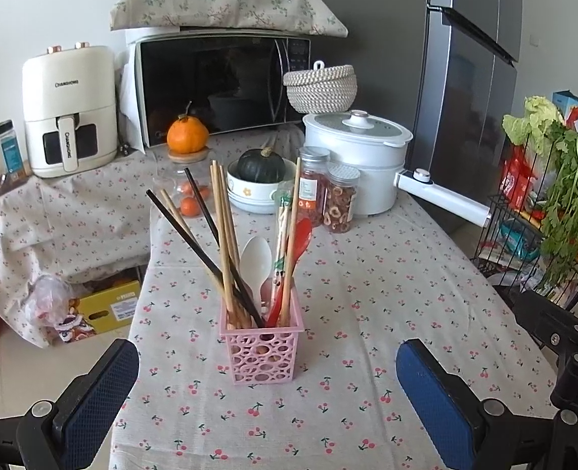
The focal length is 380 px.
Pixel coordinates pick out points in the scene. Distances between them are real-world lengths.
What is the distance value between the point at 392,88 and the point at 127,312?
948 mm

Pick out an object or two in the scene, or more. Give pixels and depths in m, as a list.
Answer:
- red spoon [298,241]: 0.320 m
- microwave [223,89]: 0.672 m
- pink perforated utensil holder [261,353]: 0.295 m
- white spoon [256,261]: 0.320 m
- air fryer [69,114]: 0.507 m

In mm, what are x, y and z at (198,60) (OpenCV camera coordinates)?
(-192, -388, 590)

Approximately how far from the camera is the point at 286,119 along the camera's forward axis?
2.694 feet

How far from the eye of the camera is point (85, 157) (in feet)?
1.891

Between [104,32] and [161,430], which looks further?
[104,32]

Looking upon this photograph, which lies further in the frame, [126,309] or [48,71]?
[126,309]

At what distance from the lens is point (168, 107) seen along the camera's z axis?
60.5 centimetres

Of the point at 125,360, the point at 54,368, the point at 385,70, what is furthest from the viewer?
the point at 385,70

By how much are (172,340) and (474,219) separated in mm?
559

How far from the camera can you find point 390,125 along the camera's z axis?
66.3 centimetres

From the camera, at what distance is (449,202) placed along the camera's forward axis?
548 mm

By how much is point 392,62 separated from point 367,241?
0.542 m

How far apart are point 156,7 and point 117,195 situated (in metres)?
0.440

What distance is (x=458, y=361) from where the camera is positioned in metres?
0.353

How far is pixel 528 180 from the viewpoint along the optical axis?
0.495 m

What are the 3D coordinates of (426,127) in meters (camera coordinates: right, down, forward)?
(0.371, -0.291, 0.746)

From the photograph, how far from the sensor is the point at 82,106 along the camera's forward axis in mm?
521
